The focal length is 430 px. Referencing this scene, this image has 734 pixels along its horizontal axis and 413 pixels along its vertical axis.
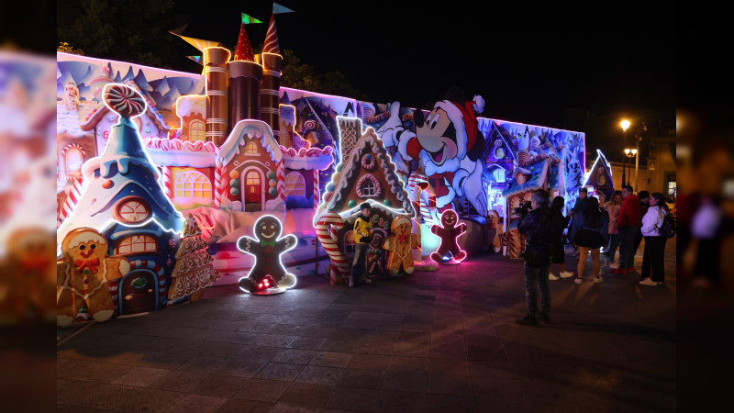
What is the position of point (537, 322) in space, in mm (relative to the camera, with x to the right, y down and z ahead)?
(2379, 1622, 6004)

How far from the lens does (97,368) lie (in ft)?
15.0

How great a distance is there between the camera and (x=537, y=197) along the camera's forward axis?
6.10 m

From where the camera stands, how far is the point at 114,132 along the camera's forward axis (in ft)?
22.2

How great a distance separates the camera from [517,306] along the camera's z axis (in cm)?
700

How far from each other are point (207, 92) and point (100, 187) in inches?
135

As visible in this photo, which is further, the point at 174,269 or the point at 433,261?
the point at 433,261

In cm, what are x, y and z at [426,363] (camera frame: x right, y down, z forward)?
(65, 172, 471)

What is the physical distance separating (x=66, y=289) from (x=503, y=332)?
19.7 ft

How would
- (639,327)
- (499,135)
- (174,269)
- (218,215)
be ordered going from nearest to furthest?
(639,327), (174,269), (218,215), (499,135)

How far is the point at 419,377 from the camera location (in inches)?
172

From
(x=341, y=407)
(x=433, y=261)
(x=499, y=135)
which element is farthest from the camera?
(x=499, y=135)

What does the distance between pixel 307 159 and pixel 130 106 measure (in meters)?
4.04

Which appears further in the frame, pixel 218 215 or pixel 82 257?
pixel 218 215

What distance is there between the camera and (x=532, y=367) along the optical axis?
4574mm

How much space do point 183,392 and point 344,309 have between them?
3067mm

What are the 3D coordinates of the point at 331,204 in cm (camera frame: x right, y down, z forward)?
(-73, -5, 891)

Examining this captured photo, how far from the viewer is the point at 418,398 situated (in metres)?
3.92

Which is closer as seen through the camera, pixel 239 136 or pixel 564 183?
pixel 239 136

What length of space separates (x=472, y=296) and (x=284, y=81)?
13.2m

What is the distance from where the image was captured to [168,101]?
8898 millimetres

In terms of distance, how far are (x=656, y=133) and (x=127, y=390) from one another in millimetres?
37334

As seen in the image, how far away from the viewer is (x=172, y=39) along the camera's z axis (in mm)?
15719
